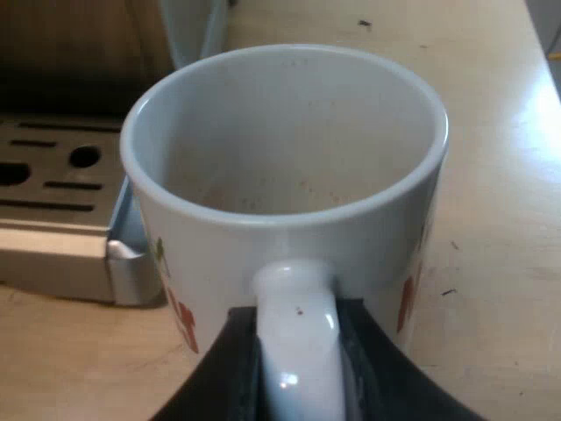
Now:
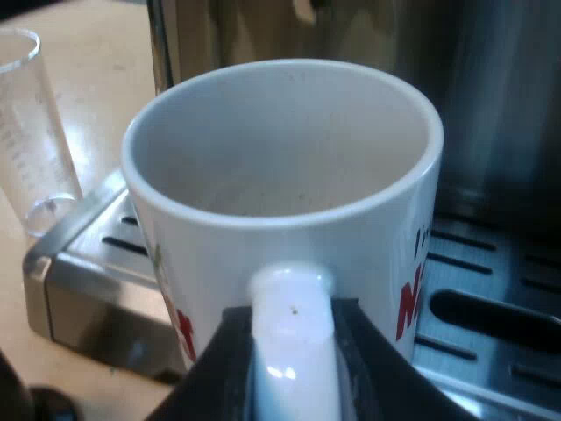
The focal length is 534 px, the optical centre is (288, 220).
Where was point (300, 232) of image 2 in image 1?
moved
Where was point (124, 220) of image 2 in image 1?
out of view
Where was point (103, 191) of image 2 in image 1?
out of view
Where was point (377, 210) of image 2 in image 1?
moved
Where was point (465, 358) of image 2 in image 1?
out of view
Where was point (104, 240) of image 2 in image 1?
out of view
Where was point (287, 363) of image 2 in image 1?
moved
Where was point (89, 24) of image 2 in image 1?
out of view
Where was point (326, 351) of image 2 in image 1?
moved
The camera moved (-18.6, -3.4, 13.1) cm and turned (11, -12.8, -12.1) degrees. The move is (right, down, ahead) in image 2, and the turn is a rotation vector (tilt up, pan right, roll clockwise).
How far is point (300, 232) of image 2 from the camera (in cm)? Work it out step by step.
In image 1: it moved, so can't triangulate
Depth ≈ 10.8 cm
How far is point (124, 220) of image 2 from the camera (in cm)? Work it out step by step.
In image 1: out of view, so can't triangulate
Depth ≈ 26.8 cm
